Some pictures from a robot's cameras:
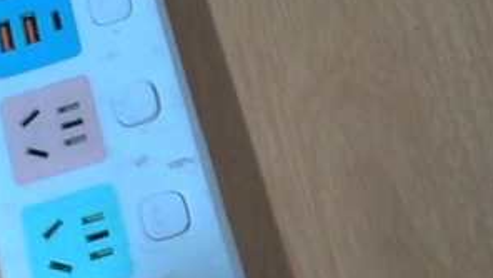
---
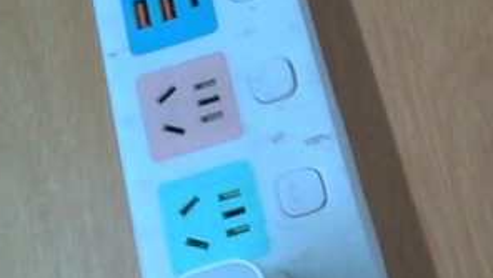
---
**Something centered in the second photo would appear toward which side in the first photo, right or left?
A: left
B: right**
A

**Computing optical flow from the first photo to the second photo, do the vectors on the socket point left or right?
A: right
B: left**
A

